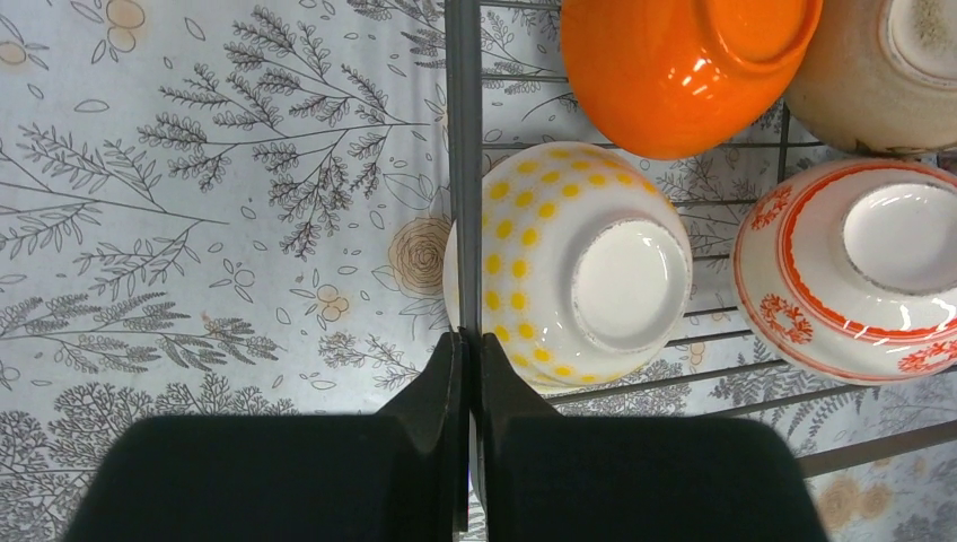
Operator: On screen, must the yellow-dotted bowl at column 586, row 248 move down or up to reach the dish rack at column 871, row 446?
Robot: down
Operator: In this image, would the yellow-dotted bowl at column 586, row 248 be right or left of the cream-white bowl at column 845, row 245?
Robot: left
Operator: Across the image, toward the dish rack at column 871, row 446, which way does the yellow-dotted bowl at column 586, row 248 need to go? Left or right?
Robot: right
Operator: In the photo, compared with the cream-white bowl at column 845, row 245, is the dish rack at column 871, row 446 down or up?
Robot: down
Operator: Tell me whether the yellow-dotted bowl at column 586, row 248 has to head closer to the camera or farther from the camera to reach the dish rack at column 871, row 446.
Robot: farther
